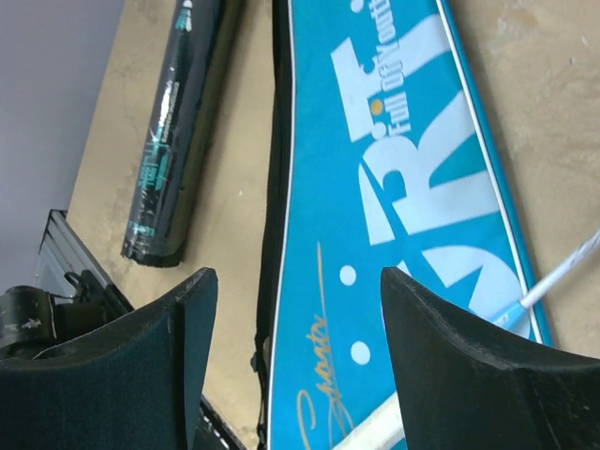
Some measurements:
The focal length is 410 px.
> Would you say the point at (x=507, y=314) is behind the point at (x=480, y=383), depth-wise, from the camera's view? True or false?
true
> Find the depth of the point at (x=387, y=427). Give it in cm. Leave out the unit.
28.3
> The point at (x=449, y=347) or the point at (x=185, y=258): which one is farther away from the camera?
point at (x=185, y=258)
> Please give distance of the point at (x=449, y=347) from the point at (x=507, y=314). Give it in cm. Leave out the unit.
19.9
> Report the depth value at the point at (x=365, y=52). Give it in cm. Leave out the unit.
32.8
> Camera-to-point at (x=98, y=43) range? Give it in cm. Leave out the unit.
68.6
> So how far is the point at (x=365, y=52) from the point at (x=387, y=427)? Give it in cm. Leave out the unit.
28.5
